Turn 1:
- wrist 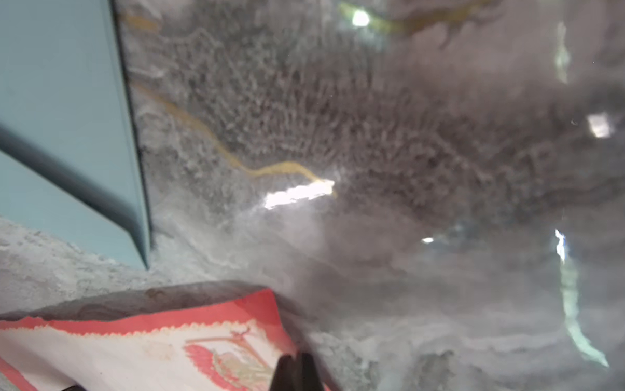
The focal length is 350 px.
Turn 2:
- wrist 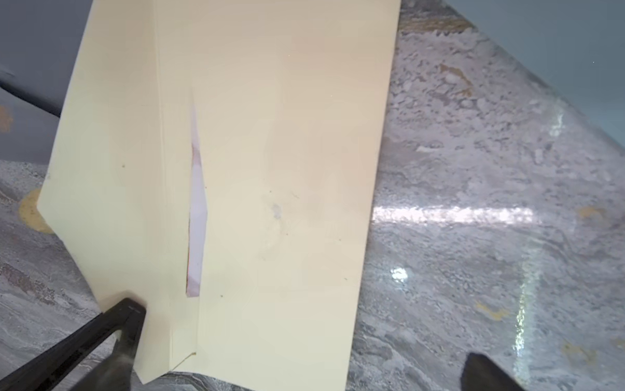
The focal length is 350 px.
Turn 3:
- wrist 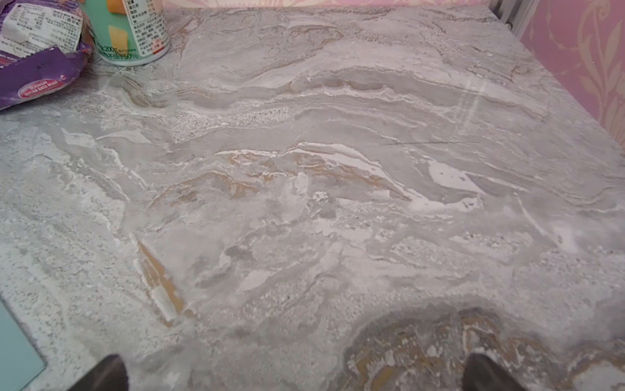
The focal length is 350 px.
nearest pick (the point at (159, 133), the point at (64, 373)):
point at (64, 373)
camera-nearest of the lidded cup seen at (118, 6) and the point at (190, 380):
point at (190, 380)
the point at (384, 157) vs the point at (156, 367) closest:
point at (156, 367)
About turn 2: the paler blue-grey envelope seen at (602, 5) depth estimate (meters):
0.12
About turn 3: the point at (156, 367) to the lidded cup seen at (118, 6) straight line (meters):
0.24
